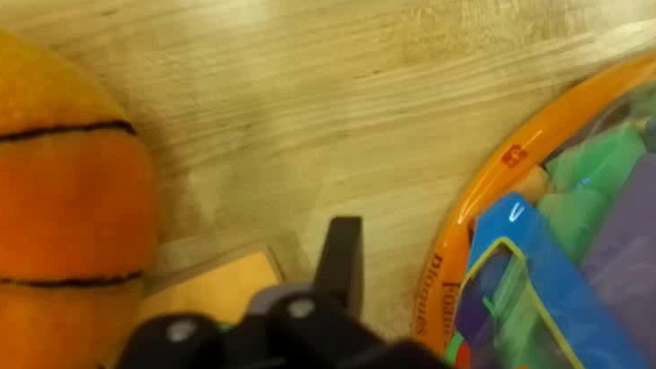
Depth comparison of the spot at pixel 119,62 and the spot at pixel 225,353: the farther is the spot at pixel 119,62.
Between the spot at pixel 537,71 and the spot at pixel 102,244, the one closer to the camera is the spot at pixel 102,244.
The z-distance from the camera to the spot at pixel 332,73 is 286 millimetres.
